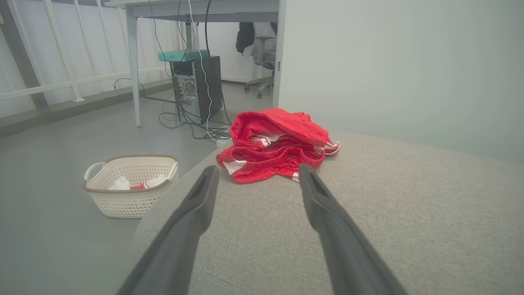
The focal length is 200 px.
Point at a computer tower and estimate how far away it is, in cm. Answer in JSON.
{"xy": [191, 97], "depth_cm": 150.3}
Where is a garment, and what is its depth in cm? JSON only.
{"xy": [281, 141], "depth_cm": 37.9}
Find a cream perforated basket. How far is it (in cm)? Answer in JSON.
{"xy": [126, 204], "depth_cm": 68.6}
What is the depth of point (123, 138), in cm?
138.0
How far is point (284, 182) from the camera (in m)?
0.342
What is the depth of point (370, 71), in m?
0.739
